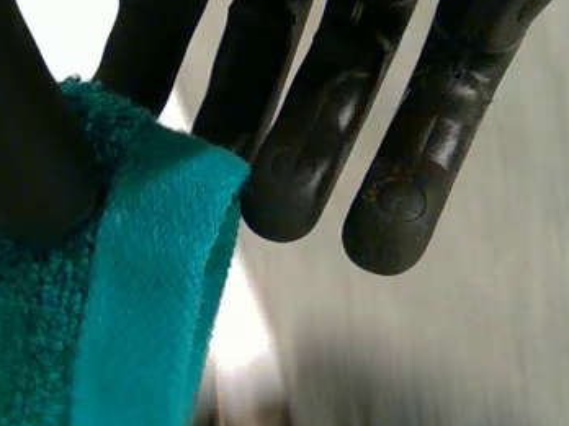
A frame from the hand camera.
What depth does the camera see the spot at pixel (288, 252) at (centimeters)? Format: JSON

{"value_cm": 61.7}

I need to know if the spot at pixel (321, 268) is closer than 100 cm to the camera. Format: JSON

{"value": true}

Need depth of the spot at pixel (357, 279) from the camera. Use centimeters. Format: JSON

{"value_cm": 60.6}

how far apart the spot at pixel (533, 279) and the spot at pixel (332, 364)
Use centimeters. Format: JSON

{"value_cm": 19.1}

